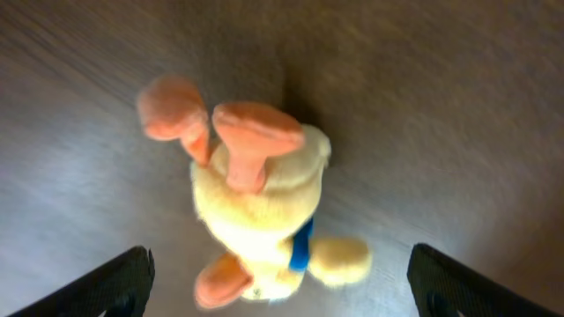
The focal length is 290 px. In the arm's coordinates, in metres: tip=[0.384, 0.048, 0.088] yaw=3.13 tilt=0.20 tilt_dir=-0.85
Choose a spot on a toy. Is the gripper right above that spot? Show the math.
Toy: pixel (257, 170)
Spot straight below the gripper: (293, 204)
Offset right in the image ≈ -0.014 m
Offset up in the image ≈ 0.021 m
Image right, in the arm's axes = (cos(yaw), sin(yaw)) = (cos(3.13), sin(3.13)) = (-1.000, 0.012)
Image up, in the arm's axes = (-sin(yaw), cos(yaw)) = (-0.012, -1.000)
Move = offset right × image right + offset up × image up = -0.014 × (-1.000, 0.012) + 0.021 × (-0.012, -1.000) = (0.014, -0.021) m
Target = tip + move = (0.384, 0.048) + (0.014, -0.021) = (0.398, 0.027) m
Length of the move = √(0.014² + (-0.021)²) = 0.025 m
Lined up (within 0.02 m)? 0.025 ≥ 0.02, so no
